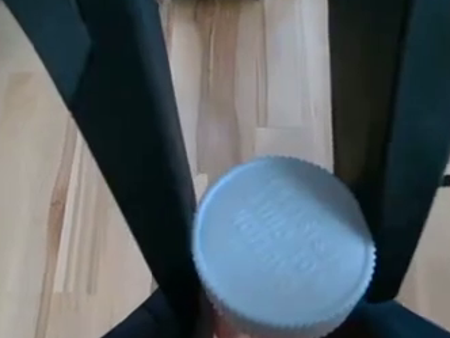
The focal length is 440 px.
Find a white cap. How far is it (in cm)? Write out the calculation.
Position in the image: (283, 251)
Edge pixels: (248, 163), (317, 337)
Apparent span = √((317 − 248)² + (337 − 163)²) = 187 px
Physical span ≈ 2.8 cm
Depth = focal length × physical span / apparent span = 440 × 2.8 / 187 = 6.6 cm
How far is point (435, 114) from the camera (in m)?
0.064
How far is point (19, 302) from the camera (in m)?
0.383
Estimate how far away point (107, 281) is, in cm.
38.4
